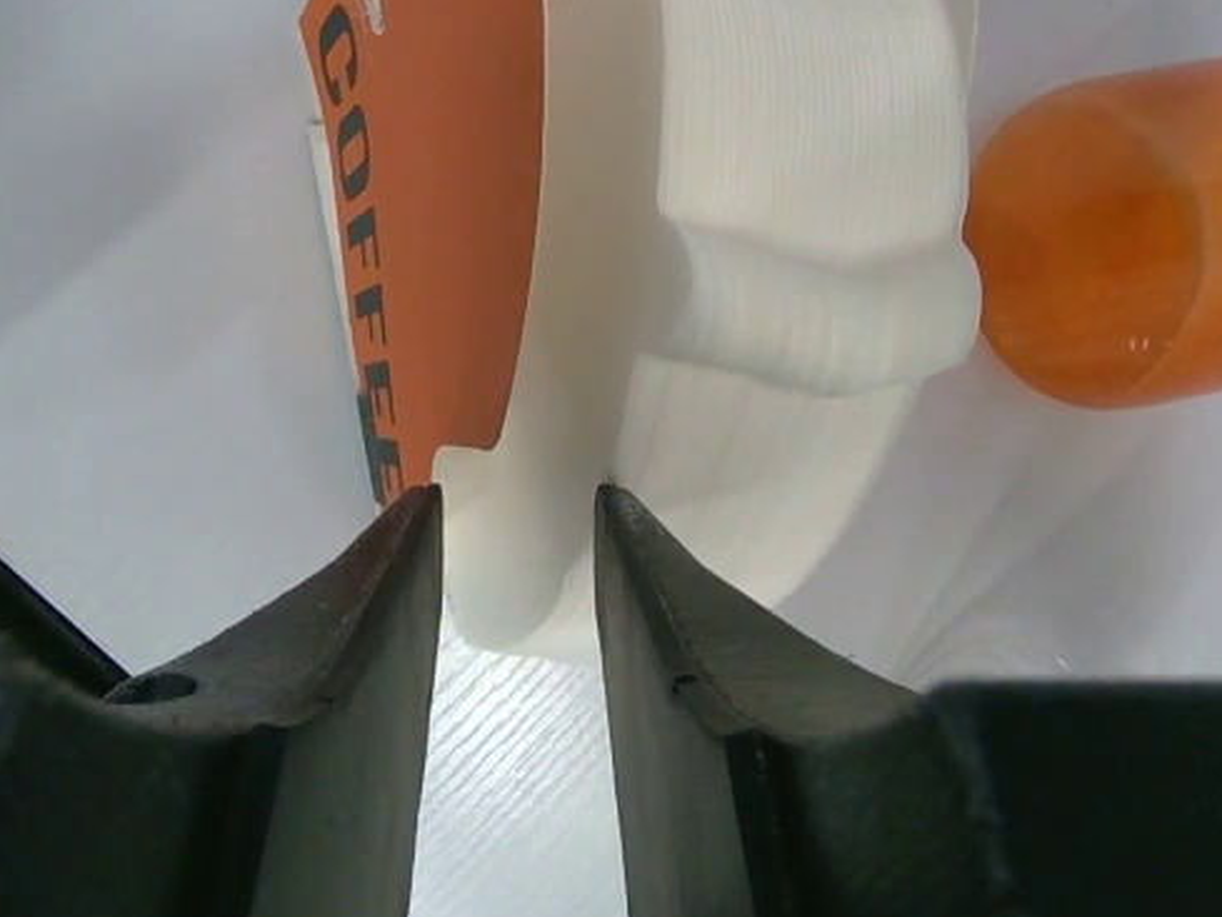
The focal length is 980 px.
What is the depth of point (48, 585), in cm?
20.5
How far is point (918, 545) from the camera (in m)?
0.258
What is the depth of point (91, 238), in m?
0.208
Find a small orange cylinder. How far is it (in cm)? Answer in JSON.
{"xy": [1143, 201], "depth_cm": 21.5}
